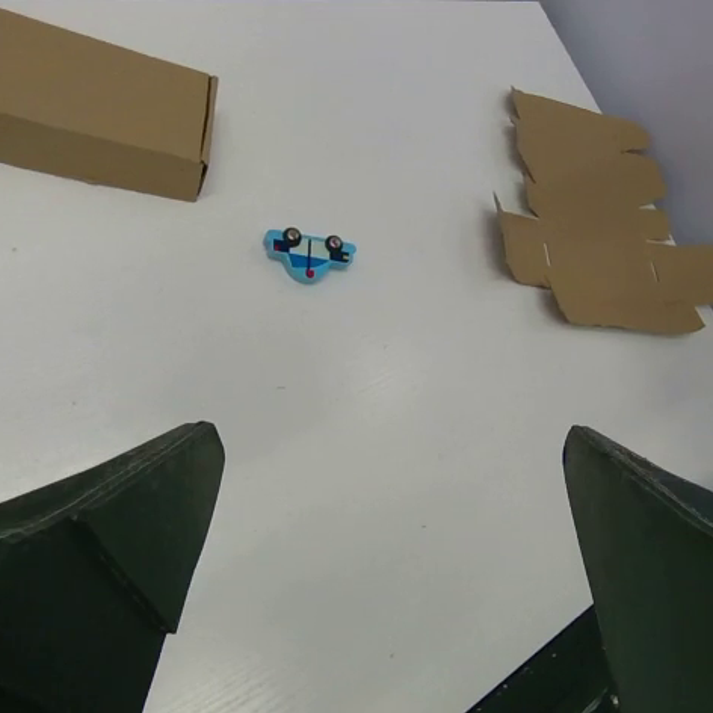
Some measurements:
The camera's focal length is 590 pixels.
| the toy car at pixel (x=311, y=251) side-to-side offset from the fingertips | Left: 3.3 inches. |
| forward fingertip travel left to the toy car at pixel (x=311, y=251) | 12.8 inches. |
